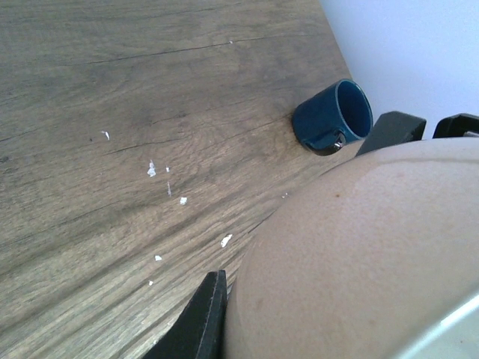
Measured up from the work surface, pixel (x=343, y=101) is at 0.056 m.
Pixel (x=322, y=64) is 0.000 m above the work surface.
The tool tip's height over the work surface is 0.197 m.
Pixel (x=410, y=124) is 0.231 m above the work surface.
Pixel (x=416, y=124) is 0.233 m above the work surface.
